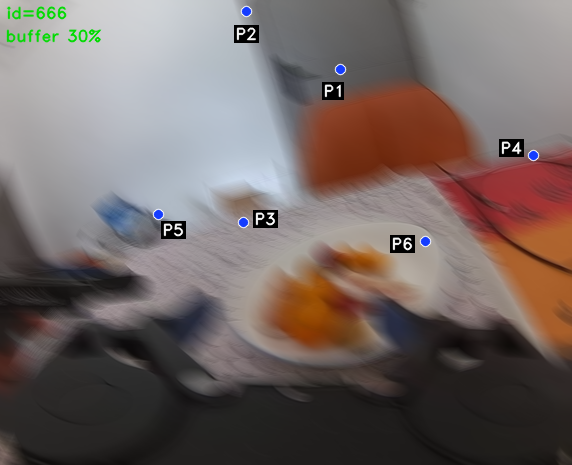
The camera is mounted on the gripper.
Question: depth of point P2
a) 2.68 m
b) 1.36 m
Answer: b

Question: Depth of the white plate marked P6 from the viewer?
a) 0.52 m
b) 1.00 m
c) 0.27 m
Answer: c

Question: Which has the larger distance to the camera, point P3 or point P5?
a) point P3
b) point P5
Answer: b

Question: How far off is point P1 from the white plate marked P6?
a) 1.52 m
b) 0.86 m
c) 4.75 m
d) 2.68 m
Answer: a

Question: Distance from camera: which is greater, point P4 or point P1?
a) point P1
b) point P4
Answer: a

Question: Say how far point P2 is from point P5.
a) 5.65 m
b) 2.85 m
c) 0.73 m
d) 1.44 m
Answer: d

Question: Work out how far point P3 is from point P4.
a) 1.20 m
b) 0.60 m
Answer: b

